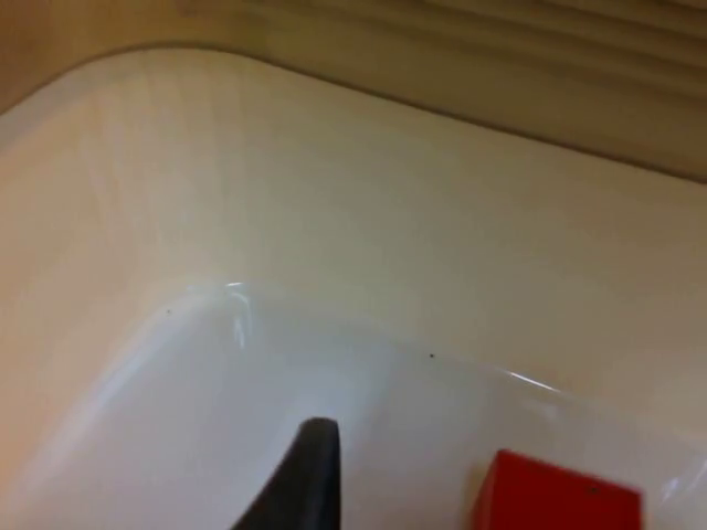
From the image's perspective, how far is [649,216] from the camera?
0.768 ft

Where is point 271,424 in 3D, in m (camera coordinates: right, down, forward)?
(-0.035, 0.061, 0.293)

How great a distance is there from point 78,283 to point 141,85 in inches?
3.17

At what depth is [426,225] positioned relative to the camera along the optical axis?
0.274 m

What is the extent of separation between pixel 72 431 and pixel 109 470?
26 mm

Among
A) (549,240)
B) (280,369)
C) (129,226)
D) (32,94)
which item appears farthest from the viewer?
(280,369)

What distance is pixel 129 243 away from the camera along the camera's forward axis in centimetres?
28.8

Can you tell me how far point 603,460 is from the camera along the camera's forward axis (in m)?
0.301

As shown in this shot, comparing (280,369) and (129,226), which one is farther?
(280,369)

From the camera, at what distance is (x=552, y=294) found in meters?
0.278

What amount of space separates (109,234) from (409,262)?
125mm

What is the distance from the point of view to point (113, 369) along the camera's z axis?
30.2 centimetres

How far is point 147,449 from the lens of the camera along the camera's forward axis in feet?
0.899

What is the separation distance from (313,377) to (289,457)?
0.709 ft

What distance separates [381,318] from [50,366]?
148mm

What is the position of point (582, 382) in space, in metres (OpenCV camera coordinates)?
(0.106, 0.046, 0.312)

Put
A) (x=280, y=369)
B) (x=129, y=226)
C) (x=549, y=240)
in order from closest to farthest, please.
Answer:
(x=549, y=240) → (x=129, y=226) → (x=280, y=369)

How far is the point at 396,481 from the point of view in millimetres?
285

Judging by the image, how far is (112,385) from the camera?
297 mm

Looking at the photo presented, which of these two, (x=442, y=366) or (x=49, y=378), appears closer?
(x=49, y=378)

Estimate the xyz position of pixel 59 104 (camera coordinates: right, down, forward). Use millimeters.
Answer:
(-98, -60, 226)

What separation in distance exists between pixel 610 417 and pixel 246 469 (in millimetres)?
168
